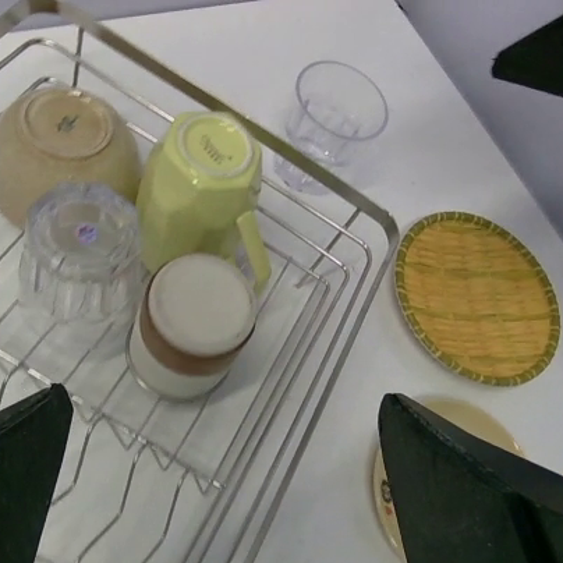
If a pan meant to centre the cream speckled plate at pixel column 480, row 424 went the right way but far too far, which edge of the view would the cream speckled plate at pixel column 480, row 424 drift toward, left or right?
left
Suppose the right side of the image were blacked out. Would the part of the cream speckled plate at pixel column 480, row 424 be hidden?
yes
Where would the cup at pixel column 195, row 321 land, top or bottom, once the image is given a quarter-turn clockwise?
top
